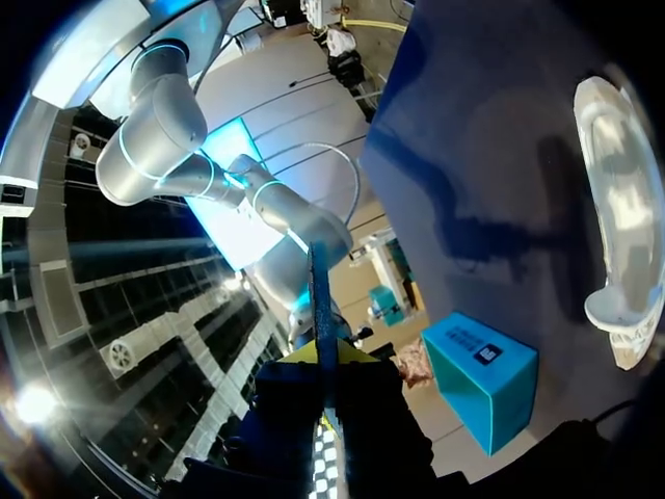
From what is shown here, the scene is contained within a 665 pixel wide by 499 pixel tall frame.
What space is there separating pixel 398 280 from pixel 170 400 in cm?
418.9

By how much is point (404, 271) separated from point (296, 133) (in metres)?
1.654

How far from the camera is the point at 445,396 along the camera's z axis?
1.927 ft

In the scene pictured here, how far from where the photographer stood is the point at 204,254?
5165mm

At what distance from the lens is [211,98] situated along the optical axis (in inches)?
66.45

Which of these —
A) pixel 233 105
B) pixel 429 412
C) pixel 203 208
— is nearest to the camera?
pixel 203 208

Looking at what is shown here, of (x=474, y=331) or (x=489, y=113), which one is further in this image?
(x=474, y=331)

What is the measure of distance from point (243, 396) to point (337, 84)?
602.8 centimetres

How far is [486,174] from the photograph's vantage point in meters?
0.275

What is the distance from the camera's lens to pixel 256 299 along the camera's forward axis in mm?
6438

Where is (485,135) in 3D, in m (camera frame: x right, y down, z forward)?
(0.234, -0.179, 0.233)

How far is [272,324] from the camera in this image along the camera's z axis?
263.56 inches

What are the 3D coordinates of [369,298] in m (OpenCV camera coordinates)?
(0.434, 0.492, 2.401)

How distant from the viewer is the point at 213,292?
498.9 cm

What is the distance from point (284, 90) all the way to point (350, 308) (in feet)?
8.165

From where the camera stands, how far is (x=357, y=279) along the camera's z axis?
2.321 metres

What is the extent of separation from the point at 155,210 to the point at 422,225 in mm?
5734

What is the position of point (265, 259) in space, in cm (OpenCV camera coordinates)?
(-11.4, 0.8, 37.4)

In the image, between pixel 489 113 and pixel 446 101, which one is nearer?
pixel 489 113

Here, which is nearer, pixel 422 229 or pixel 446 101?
pixel 446 101

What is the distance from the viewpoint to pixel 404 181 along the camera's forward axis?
589mm

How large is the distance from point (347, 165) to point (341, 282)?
3.915 feet

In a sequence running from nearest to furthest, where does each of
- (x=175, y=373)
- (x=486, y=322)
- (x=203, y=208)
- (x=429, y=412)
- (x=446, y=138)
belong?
(x=446, y=138) < (x=486, y=322) < (x=203, y=208) < (x=429, y=412) < (x=175, y=373)
